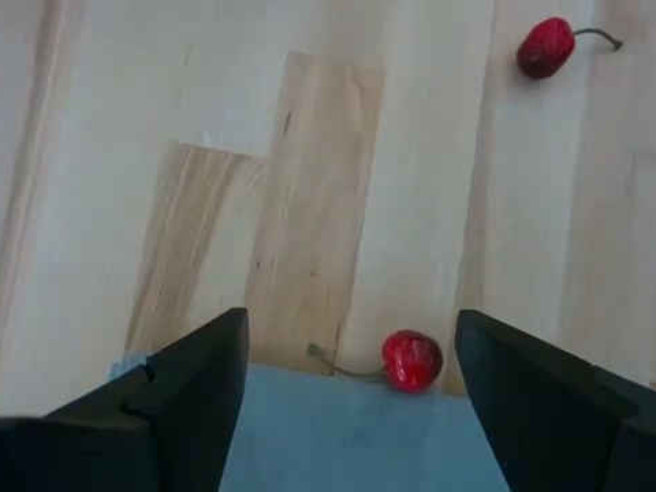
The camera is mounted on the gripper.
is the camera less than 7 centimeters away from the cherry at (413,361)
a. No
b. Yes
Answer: a
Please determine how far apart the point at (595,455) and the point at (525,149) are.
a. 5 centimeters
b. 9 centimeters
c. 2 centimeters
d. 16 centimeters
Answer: d
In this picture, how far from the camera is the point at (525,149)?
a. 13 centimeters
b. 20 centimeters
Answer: b
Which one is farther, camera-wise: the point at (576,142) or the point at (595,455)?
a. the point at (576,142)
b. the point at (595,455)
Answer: a
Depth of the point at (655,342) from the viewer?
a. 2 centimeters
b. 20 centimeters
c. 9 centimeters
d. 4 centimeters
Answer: b
